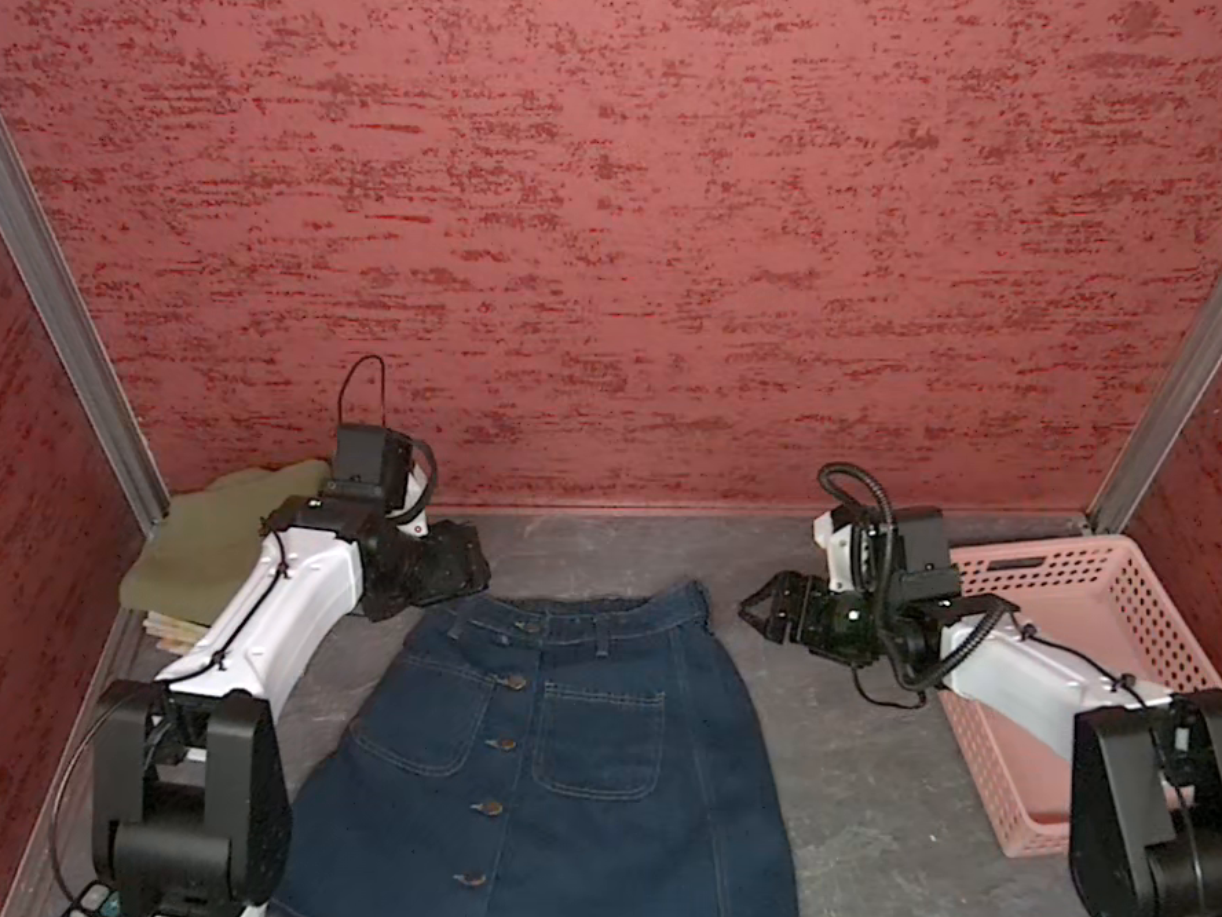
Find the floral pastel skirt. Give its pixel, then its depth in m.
(158, 623), 1.094 m
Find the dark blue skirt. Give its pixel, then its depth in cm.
(570, 786), 98.6 cm
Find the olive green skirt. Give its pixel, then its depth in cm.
(200, 543), 115.1 cm
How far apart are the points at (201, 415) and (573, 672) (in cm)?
53.6
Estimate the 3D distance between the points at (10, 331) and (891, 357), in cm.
90.6
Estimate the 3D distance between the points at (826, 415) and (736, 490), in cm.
15.6
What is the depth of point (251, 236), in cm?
98.7
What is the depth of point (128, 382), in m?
1.133
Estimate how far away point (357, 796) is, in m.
0.964
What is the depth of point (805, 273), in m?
1.018
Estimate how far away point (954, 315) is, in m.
1.053
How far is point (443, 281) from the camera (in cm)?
101.9
